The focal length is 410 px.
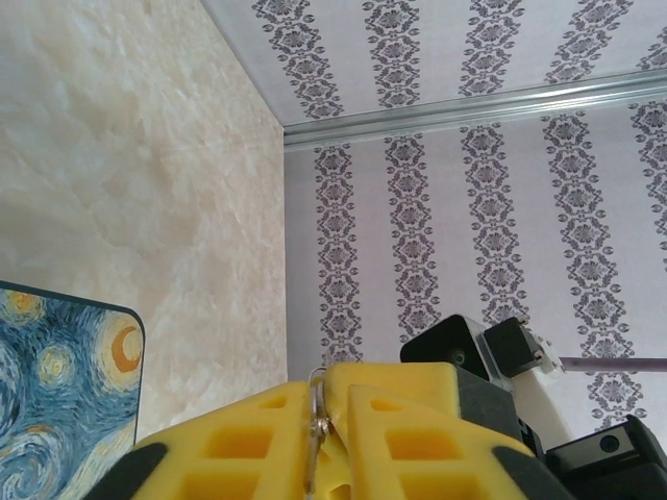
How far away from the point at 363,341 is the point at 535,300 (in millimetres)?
280

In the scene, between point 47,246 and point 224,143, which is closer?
point 47,246

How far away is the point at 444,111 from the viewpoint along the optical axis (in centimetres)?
72.3

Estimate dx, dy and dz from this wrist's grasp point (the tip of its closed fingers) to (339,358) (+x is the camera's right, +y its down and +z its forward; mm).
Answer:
(20, 143, 595)

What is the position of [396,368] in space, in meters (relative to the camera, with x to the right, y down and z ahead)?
(0.020, 0.032, 0.116)

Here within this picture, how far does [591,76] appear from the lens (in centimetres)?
66.1

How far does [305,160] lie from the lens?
2.563 feet

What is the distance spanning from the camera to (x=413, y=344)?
20.8 cm

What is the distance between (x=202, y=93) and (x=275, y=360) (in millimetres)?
357

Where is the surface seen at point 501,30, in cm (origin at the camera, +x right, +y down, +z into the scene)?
(24.1, -30.7, 55.9)

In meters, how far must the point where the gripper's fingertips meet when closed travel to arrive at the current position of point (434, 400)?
0.030

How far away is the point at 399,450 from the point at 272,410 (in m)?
0.024

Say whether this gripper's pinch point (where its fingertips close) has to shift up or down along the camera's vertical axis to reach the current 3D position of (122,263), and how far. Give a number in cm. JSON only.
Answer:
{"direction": "up", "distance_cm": 2.7}

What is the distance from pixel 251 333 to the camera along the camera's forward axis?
1.653ft

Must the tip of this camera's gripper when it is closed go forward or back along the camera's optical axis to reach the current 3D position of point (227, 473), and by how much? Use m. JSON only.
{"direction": "back", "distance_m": 0.035}

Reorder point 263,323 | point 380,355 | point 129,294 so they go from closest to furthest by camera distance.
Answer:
point 129,294, point 263,323, point 380,355

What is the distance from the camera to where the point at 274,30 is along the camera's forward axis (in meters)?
0.543

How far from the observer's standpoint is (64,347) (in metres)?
0.146

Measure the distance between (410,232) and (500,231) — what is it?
5.82 inches

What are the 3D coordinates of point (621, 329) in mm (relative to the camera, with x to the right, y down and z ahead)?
(441, 114, 605)

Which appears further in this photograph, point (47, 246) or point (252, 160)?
point (252, 160)

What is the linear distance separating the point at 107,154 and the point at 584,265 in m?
0.664

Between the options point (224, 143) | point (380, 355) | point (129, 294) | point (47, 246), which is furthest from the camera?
point (380, 355)

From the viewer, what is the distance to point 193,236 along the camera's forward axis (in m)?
0.387

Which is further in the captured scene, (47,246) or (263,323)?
(263,323)

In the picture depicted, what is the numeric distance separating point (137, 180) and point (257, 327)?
267 millimetres

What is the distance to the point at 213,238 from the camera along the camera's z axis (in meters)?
0.425
